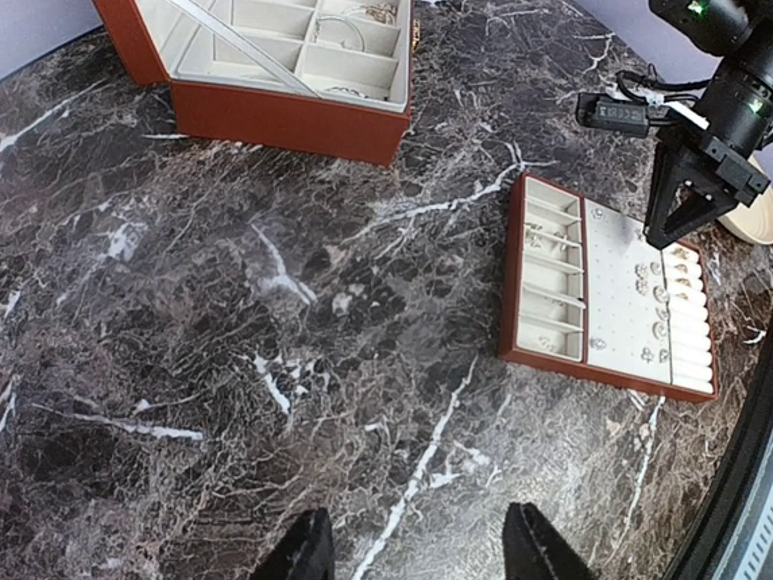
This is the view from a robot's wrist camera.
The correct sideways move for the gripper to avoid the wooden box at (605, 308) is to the left.
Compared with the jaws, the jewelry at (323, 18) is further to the left in the image.
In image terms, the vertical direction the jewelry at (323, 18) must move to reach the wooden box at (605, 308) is down.
